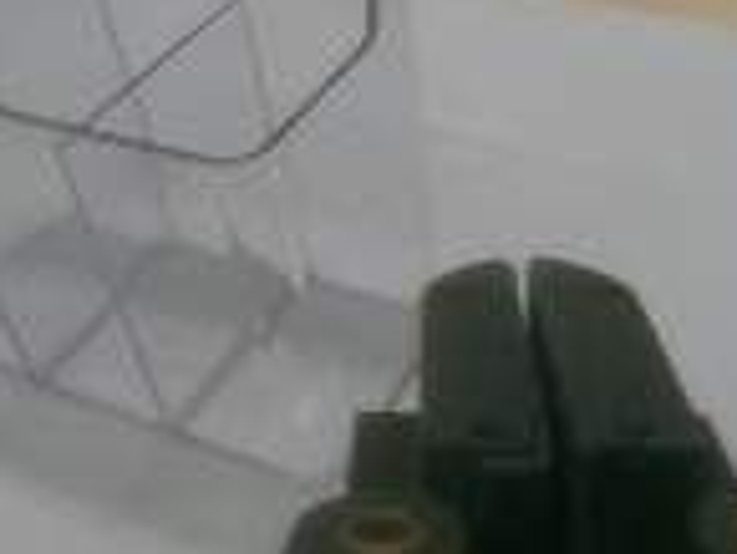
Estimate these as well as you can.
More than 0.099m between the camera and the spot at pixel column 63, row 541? Yep
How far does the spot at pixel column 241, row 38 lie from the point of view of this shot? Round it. Around 0.24m
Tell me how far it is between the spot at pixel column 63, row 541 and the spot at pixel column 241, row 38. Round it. Around 0.11m
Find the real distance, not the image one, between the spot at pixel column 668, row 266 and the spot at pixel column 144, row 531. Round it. Around 0.14m
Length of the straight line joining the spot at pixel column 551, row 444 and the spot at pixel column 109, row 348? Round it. Around 0.17m
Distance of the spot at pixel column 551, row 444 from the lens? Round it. Around 0.08m
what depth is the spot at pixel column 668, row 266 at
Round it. Around 0.28m
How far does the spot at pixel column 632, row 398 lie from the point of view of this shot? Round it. Around 0.08m
